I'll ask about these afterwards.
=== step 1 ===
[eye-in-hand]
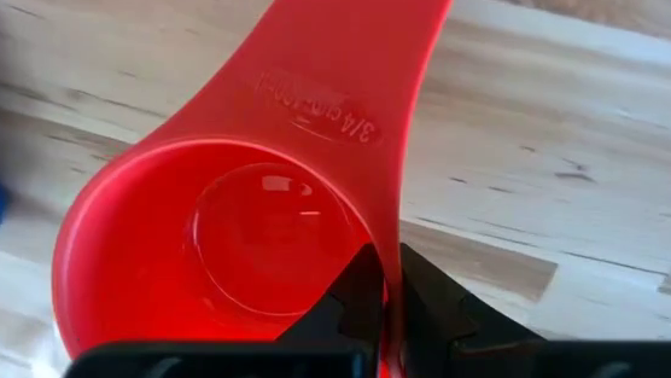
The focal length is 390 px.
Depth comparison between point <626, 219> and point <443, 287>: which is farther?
point <626, 219>
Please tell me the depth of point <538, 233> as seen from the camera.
about 0.15m
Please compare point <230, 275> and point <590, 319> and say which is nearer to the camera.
point <230, 275>
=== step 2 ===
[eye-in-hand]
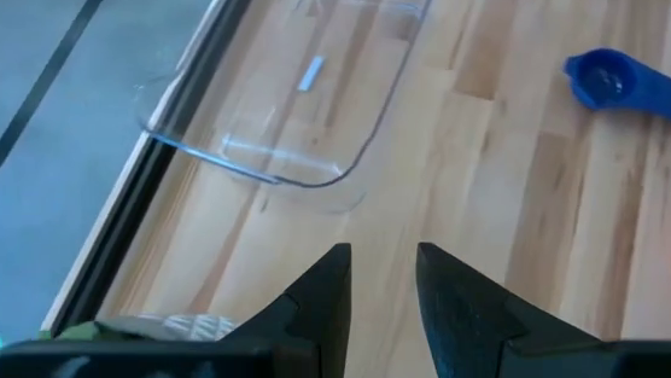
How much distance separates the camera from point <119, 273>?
about 0.36m
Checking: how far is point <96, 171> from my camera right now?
about 1.44m
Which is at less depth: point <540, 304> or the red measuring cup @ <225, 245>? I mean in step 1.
the red measuring cup @ <225, 245>
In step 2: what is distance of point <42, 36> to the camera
about 1.73m
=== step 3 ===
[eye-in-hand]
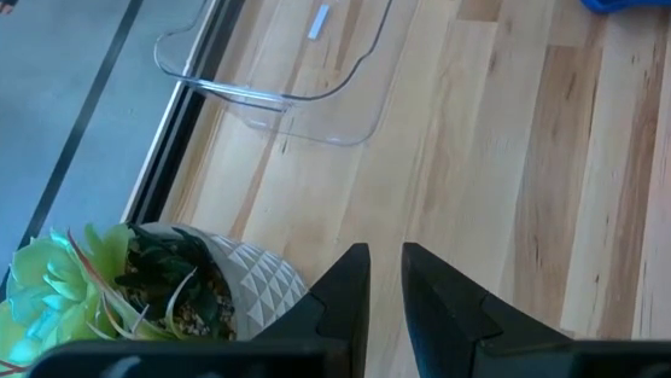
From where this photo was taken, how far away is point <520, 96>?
about 0.33m
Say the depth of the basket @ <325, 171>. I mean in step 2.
about 0.36m
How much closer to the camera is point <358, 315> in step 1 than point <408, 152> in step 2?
0.28m
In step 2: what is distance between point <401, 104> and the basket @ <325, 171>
about 0.10m
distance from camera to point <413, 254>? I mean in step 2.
about 0.32m
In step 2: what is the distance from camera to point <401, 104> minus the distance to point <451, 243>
about 0.05m
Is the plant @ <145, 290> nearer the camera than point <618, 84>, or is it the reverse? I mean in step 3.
the plant @ <145, 290>
